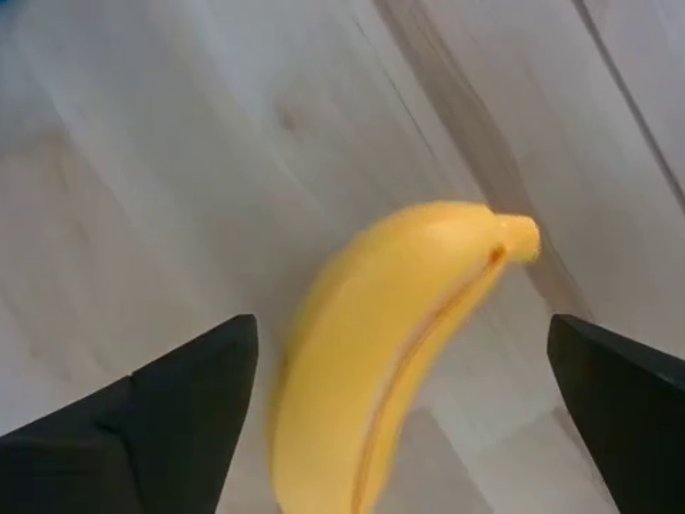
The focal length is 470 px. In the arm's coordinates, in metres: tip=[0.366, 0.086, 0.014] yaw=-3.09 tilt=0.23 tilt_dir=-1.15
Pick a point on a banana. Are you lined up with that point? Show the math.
Banana: pixel (383, 363)
Where the gripper would land: (418, 334)
Gap right in the picture: about -0.008 m
Gap up in the picture: about -0.005 m
Picture right, in the arm's axes = (cos(yaw), sin(yaw)) = (cos(-3.09), sin(-3.09)) = (-0.999, -0.052)
Picture up, in the arm's axes = (-sin(yaw), cos(yaw)) = (0.052, -0.999)
Move = gap right * picture right + gap up * picture up = -0.008 * (-0.999, -0.052) + (-0.005) * (0.052, -0.999) = (0.008, 0.005) m
Target = tip + move = (0.366, 0.086) + (0.008, 0.005) = (0.374, 0.091) m
Distance to move = sqrt(0.008^2 + 0.005^2) = 0.009 m
Lined up (within 0.02 m)? 0.009 < 0.02, so yes
